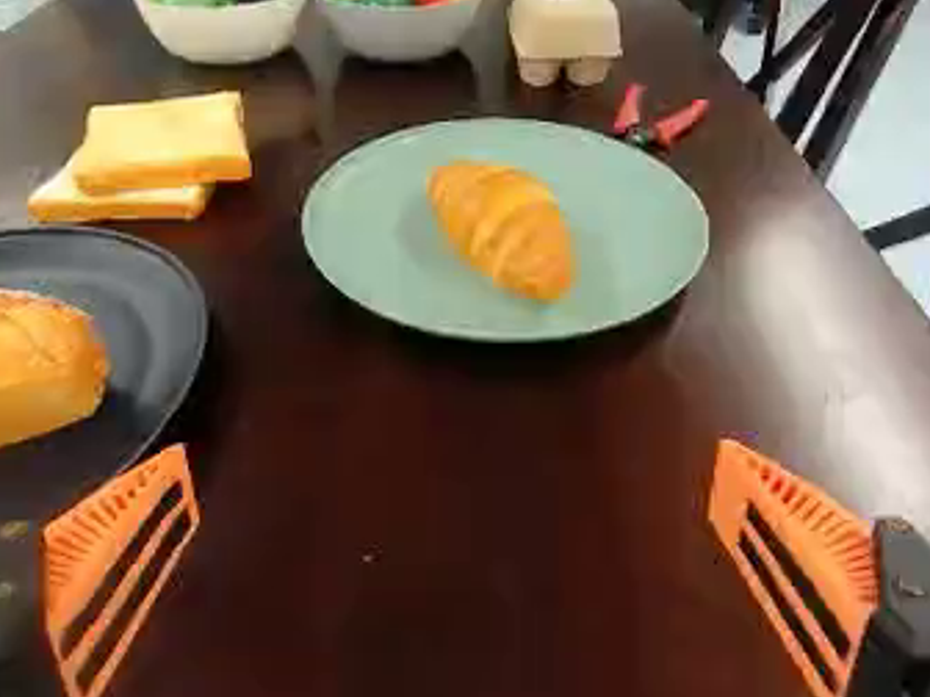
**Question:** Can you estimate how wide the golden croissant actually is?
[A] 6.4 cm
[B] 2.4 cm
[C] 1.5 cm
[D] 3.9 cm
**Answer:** A

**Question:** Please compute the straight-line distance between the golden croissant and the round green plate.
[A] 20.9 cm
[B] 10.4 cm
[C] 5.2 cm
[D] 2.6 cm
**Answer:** B

